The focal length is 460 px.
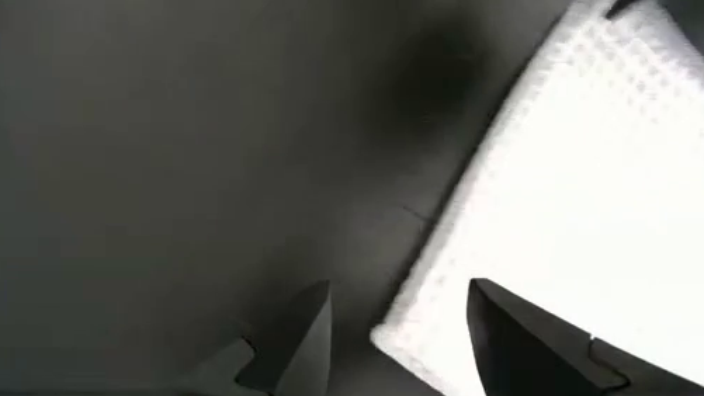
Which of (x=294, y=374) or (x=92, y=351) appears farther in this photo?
(x=92, y=351)

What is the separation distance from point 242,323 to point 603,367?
13.1cm

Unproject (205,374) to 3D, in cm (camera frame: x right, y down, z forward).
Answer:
(-2.0, 2.4, 6.1)

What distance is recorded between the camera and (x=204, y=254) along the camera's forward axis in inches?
6.68

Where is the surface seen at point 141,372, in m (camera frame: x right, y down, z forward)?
(-0.075, 0.062, 0.159)

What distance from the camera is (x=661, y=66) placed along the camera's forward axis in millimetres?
201

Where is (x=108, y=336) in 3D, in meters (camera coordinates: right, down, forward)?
(-0.087, 0.050, 0.160)

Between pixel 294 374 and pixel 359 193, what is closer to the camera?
pixel 294 374

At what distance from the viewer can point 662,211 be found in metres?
0.19

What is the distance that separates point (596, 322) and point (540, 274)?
31 millimetres

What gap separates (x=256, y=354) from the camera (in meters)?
0.07

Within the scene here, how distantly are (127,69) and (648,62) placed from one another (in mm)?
218

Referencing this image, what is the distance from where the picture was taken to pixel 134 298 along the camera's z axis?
164 mm

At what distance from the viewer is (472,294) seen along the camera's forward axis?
0.331ft

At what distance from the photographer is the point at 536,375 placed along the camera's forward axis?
7.2cm

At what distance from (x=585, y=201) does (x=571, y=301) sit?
42 mm

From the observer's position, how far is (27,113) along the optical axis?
170 millimetres

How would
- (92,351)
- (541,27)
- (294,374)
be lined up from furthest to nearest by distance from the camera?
1. (541,27)
2. (92,351)
3. (294,374)

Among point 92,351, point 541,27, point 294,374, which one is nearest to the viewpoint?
point 294,374

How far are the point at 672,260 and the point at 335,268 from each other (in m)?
0.14

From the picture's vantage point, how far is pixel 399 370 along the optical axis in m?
0.17
